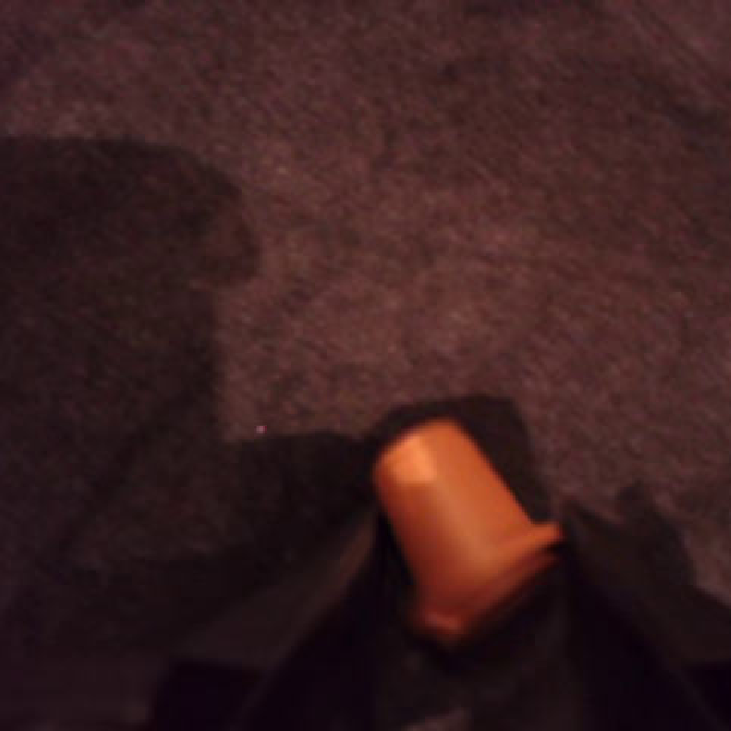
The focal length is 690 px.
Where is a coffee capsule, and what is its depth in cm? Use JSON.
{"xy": [450, 526], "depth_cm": 11.5}
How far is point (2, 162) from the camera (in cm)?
13.6
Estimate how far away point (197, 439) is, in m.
0.126
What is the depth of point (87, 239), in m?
0.135
